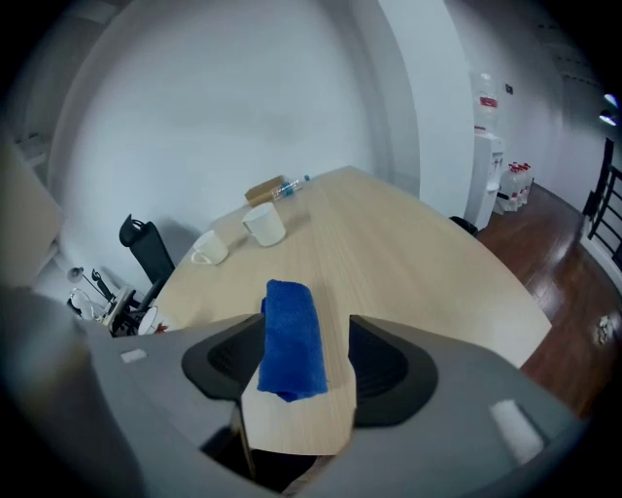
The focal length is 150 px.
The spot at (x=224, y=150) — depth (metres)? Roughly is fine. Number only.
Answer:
0.66
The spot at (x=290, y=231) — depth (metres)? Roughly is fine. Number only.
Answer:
0.43
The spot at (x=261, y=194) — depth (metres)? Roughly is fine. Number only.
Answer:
0.75
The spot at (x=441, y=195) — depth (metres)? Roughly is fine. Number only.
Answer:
0.65
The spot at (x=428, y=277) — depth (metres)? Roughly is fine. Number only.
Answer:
0.19
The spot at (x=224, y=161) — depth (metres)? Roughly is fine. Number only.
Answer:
0.70
